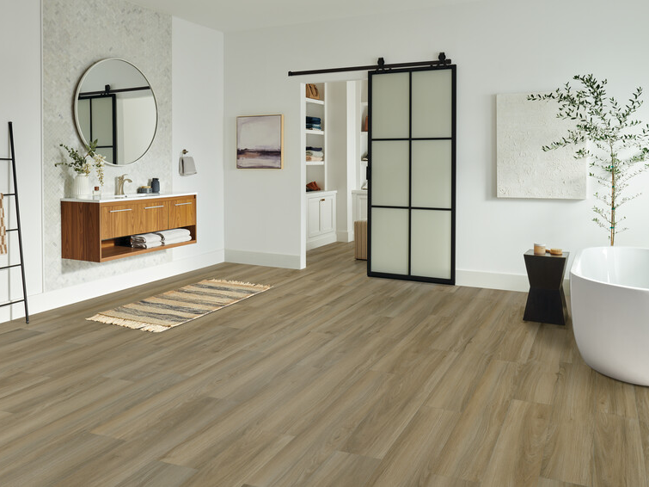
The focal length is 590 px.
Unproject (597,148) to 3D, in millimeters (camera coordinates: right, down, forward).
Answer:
(2344, -814, 5037)

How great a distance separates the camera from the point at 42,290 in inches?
186

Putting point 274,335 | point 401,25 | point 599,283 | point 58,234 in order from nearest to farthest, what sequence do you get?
point 599,283
point 274,335
point 58,234
point 401,25

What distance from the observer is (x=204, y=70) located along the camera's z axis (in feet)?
21.4

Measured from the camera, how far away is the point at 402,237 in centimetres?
598

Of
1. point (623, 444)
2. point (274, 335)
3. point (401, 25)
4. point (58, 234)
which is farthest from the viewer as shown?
point (401, 25)

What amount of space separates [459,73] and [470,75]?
0.35ft

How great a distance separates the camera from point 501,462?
2.35 meters

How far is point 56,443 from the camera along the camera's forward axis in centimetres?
251

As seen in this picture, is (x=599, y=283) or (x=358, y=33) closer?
(x=599, y=283)

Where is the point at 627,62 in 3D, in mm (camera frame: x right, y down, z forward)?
(2532, -1514, 4916)

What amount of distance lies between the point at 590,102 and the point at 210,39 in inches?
159

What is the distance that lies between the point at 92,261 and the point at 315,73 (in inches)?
118

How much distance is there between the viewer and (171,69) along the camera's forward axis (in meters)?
6.04

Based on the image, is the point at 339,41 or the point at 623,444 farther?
the point at 339,41

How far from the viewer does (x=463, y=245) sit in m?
5.71

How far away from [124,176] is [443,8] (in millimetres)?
3394

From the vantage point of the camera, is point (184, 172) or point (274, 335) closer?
point (274, 335)

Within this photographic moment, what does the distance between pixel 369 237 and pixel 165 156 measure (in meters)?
2.25

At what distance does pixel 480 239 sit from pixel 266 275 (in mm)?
2232

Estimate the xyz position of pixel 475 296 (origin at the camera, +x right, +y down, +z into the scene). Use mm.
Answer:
(1368, 478, 5311)

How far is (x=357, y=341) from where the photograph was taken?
399cm

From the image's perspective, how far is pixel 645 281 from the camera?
446 centimetres
